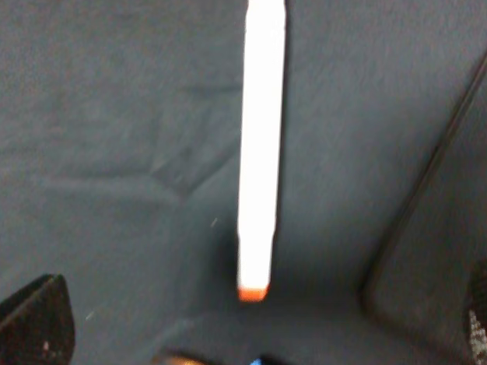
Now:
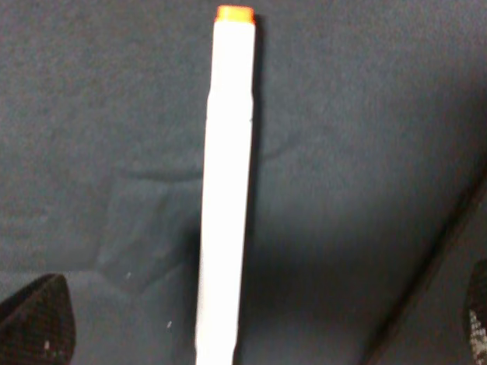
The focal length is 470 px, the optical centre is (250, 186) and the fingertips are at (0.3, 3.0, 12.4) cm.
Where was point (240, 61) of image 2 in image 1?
out of view
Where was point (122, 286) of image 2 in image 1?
[173, 188]
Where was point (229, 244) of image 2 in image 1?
[267, 141]
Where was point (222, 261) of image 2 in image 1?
[261, 155]
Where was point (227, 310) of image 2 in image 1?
[266, 200]
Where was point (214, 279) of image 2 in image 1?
[255, 172]
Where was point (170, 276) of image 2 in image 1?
[215, 178]
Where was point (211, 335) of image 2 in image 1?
[253, 223]
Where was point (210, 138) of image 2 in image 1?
[248, 48]
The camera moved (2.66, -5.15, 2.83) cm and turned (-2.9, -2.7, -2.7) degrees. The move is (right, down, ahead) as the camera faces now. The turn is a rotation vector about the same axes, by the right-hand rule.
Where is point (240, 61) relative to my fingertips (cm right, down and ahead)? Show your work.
In image 1: out of view, so can't triangulate
Depth by eye ≈ 16.5 cm
Right of the camera = (x − centre x) × depth ÷ focal length = (240 − 250) × 16.5 ÷ 470 = -0.4 cm
Down from the camera = (y − centre y) × depth ÷ focal length = (61 − 186) × 16.5 ÷ 470 = -4.4 cm
From the fingertips = (right, down, depth) − fingertips = (-0.4, -4.4, 16.5) − (0.3, 3.0, 12.4) = (-0.7, -7.4, 4.1) cm
Between the fingers? no
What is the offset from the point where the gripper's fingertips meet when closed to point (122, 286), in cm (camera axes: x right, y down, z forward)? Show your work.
In image 1: (173, 188)
Lens distortion: small
Corrected for the turn = (173, 188) rotated by (2.9, 2.7, 2.7) degrees = (196, 161)
Disparity in y = 161 − 286 = -125 px
Pixels from centre = 161 − 186 = -25 px
Depth = (focal length × move down − pixels from centre × move ahead) ÷ disparity = (470 × (-5.15) − (-25) × 2.83) ÷ (-125) = (-2420.5 − (-70.75)) ÷ (-125) = -2349.75 ÷ (-125) = 18.8 cm
Right of the camera = (x − centre x) × depth ÷ focal length = (122 − 250) × 18.8 ÷ 470 = -5.1 cm
Down from the camera = (y − centre y) × depth ÷ focal length = (286 − 186) × 18.8 ÷ 470 = 4.0 cm
From the fingertips = (right, down, depth) − fingertips = (-5.1, 4.0, 18.8) − (0.3, 3.0, 12.4) = (-5.4, 1.0, 6.4) cm
Between the fingers? no
